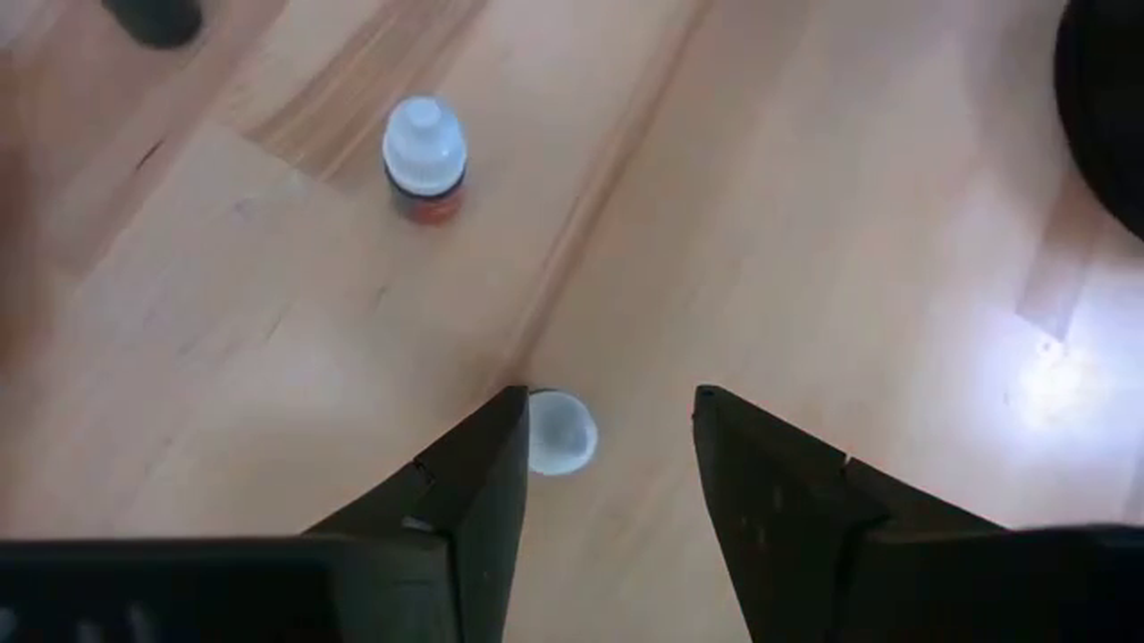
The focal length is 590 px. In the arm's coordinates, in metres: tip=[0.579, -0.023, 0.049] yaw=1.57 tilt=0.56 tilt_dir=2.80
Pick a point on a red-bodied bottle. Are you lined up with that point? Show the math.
Red-bodied bottle: pixel (426, 159)
Where the gripper would land: (576, 419)
Offset right in the picture ≈ -0.039 m
Offset up in the picture ≈ 0.052 m
Picture right, in the arm's axes = (cos(yaw), sin(yaw)) = (cos(1.57), sin(1.57)) = (0.001, 1.000)
Picture up, in the arm's axes = (-sin(yaw), cos(yaw)) = (-1.000, 0.001)
Move = offset right × picture right + offset up × picture up = -0.039 × (0.001, 1.000) + 0.052 × (-1.000, 0.001) = (-0.052, -0.039) m
New position = tip + move = (0.579, -0.023) + (-0.052, -0.039) = (0.527, -0.062) m
Distance to move = √((-0.052)² + (-0.039)²) = 0.065 m
Lined up (within 0.02 m)? 0.065 ≥ 0.02, so no
